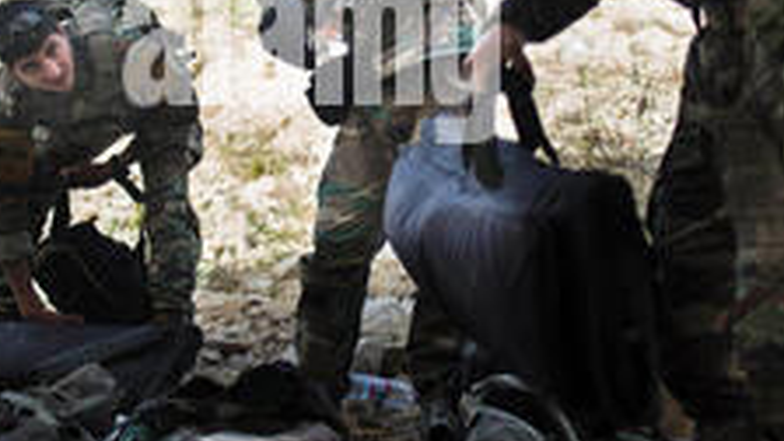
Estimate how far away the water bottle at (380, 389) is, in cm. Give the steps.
Endpoints: (348, 387), (415, 396)
Real size ≈ 20.1 cm
Size in pixels = √((415 - 348)² + (396 - 387)²) = 68 px
Focal length ≈ 1170 px
Distance from the camera = focal length × real size / size in pixels = 1170 × 20.1 / 68 = 345.8 cm
